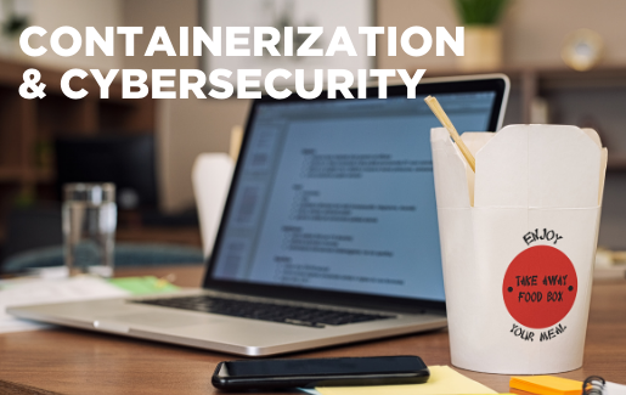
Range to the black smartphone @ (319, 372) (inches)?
Maybe 26.5 inches.
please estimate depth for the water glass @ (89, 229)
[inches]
Depth: 54.0 inches.
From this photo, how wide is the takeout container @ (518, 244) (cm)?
Best guess: 9.4 centimetres.
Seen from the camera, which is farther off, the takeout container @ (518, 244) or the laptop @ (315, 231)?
Probably the laptop.
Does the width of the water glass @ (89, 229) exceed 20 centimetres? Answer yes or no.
No
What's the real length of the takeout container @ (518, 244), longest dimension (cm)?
15.5 centimetres or so.
